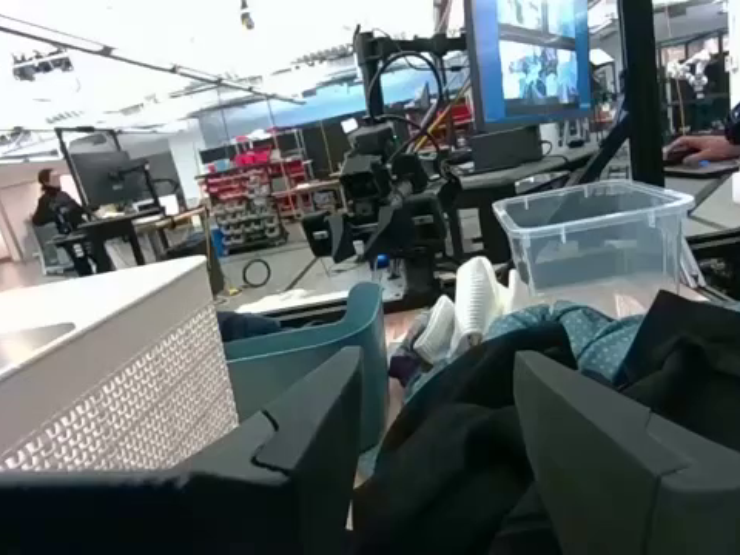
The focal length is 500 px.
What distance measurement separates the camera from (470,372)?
35.2cm

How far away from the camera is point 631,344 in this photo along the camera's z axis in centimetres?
38.5

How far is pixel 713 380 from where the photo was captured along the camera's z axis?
29.3 centimetres

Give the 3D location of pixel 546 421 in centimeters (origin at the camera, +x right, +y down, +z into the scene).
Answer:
(3.1, 2.6, 8.7)

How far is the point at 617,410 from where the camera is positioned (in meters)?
0.073

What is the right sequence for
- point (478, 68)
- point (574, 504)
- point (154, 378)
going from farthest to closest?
point (478, 68) > point (154, 378) > point (574, 504)

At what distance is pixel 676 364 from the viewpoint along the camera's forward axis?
0.973 feet

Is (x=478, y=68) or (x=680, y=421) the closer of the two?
(x=680, y=421)

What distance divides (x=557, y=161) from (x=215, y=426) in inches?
43.34

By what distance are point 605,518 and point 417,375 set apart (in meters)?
0.459

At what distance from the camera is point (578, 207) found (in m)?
0.698

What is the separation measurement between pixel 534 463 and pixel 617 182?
686 millimetres

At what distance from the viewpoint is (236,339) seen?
53.6 cm

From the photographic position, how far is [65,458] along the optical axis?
0.178 m

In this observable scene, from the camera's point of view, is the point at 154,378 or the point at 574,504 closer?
the point at 574,504

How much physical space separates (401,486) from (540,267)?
1.164 feet

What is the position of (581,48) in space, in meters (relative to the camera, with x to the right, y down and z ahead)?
(0.554, -0.599, 1.277)

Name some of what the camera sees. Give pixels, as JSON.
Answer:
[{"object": "table", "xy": [395, 403]}]
